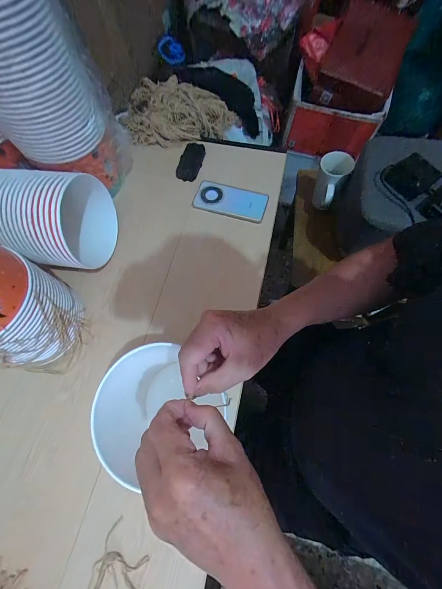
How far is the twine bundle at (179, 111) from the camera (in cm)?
66.0
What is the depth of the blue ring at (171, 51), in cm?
107.5
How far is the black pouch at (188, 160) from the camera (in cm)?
61.6
